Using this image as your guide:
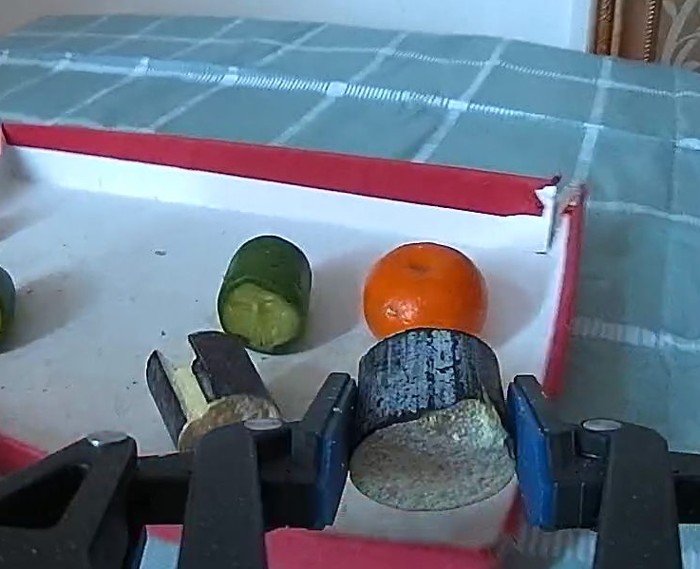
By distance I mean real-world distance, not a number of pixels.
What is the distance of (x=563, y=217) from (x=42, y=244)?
0.241m

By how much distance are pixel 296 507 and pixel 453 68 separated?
477 mm

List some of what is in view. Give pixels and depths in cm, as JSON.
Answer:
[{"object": "red tray", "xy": [287, 171], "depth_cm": 32.4}, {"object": "dark eggplant chunk", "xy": [429, 416], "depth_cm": 12.0}, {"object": "orange mandarin", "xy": [425, 290], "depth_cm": 23.6}]

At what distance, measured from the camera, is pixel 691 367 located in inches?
9.52

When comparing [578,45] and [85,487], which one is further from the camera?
[578,45]

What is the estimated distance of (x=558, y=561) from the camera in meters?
0.181

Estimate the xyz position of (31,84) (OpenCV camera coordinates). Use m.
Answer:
(-0.271, -0.161, 0.538)

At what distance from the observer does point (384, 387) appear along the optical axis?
0.129 metres

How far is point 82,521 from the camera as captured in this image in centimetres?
7.2

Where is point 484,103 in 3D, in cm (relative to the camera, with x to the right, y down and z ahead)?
(9.0, -12.1, 46.0)

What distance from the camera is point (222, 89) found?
0.498 metres

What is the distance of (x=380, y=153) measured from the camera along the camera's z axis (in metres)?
0.402

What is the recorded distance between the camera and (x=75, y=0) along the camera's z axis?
881mm

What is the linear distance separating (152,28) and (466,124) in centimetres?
38.7

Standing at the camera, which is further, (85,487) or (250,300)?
(250,300)

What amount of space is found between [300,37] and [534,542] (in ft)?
1.719

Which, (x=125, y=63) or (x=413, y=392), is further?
(x=125, y=63)

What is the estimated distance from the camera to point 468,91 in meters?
0.479
